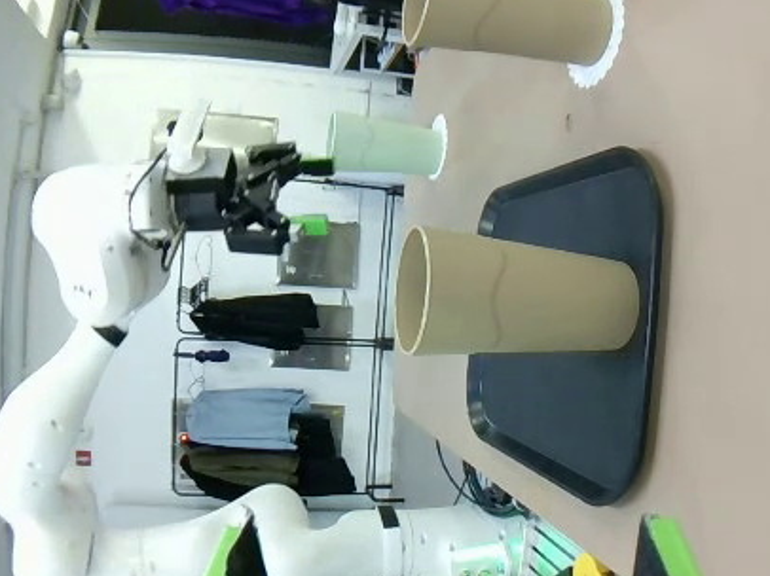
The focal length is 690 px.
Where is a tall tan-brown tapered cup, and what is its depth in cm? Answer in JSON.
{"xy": [476, 292], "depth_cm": 42.2}
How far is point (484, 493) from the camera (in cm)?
101.3
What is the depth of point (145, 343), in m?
3.95
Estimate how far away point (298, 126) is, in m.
4.11
